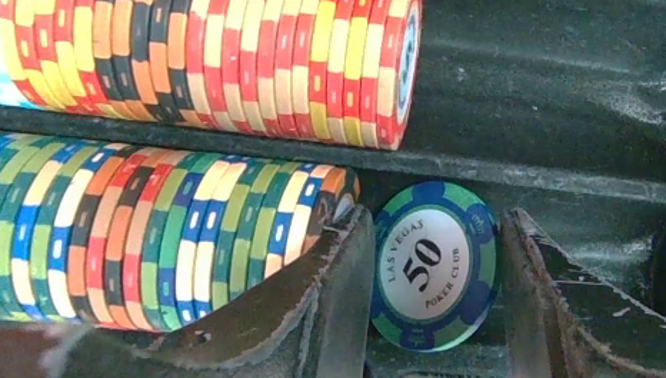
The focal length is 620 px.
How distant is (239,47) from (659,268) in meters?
0.12

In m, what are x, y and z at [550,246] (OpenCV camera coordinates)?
(0.041, 0.011, 0.112)

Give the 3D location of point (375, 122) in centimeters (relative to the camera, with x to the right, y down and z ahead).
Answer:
(0.9, -1.4, 12.6)

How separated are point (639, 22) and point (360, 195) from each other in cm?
7.9

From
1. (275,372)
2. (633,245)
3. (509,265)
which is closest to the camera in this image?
(275,372)

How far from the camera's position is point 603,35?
0.15 metres

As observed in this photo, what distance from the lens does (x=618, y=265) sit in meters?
0.16

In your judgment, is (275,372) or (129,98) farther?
(129,98)

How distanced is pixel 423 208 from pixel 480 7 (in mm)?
51

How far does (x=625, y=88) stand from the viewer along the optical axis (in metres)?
0.15

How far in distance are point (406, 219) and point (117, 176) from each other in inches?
2.36

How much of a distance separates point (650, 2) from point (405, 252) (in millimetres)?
78

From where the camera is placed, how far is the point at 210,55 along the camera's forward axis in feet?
0.40

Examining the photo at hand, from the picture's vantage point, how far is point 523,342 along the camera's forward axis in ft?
0.34

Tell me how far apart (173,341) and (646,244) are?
131 millimetres

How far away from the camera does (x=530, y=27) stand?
148mm

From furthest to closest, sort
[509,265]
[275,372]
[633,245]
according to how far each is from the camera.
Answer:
1. [633,245]
2. [509,265]
3. [275,372]

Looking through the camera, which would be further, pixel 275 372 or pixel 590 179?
pixel 590 179

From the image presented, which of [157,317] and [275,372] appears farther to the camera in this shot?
[157,317]

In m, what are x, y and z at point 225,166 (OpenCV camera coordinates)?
(-0.022, -0.005, 0.135)

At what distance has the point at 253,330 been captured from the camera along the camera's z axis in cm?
8.2

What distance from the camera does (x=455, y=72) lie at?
0.16 meters

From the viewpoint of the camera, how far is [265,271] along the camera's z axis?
0.13m
